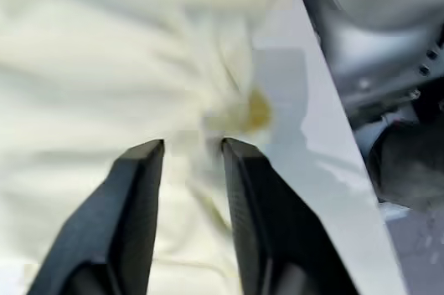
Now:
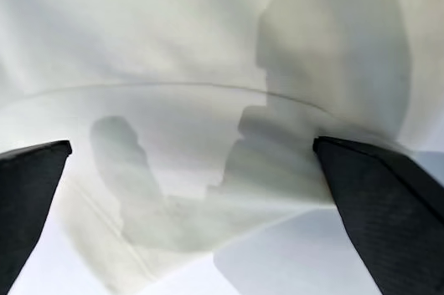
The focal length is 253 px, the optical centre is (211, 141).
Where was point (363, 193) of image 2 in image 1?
on the gripper
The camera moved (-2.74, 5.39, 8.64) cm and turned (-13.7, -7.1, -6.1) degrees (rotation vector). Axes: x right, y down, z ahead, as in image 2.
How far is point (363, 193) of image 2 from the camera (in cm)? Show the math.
Same point in image 1: it moves with the camera, so can't triangulate
Depth ≈ 6.9 cm
